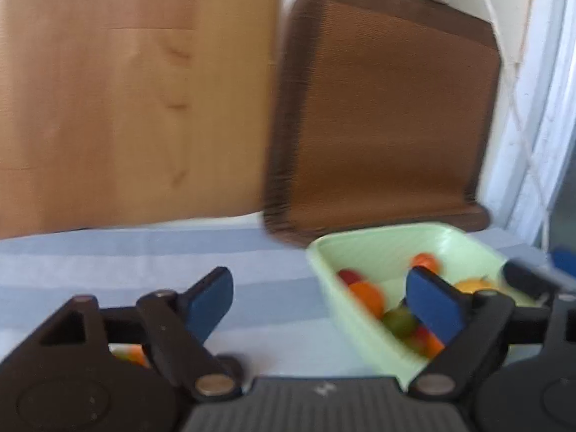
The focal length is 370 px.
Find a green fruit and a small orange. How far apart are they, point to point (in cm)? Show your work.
Green fruit: at (397, 320), depth ~ 26.5 cm
Small orange: at (369, 295), depth ~ 28.3 cm
Offset across the image ~ 2.5 cm
Depth offset = 28.3 - 26.5 = 1.8 cm
Distance = sqrt(offset across the image**2 + depth offset**2) = sqrt(2.5**2 + 1.8**2) = 3.1 cm
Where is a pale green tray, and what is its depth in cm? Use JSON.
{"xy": [380, 254], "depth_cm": 35.2}
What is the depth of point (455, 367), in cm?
6.2
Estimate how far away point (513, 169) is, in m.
0.612
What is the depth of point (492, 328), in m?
0.075
